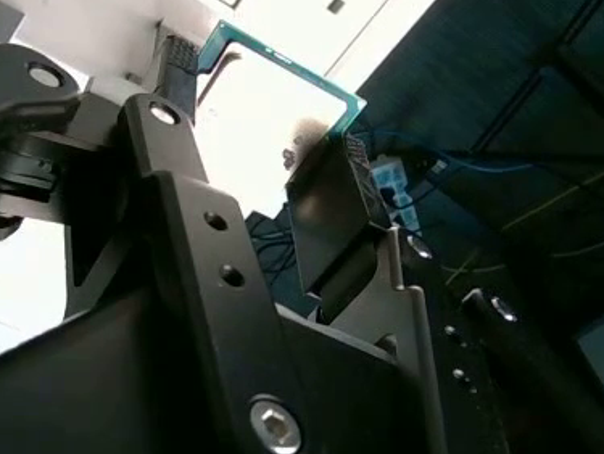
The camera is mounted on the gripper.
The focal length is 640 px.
Can the camera see the cpu right now?
Answer: yes
So how far away from us is the spot at <248, 404> in this picture?
Answer: about 6.7 cm
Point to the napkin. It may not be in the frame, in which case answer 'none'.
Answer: none
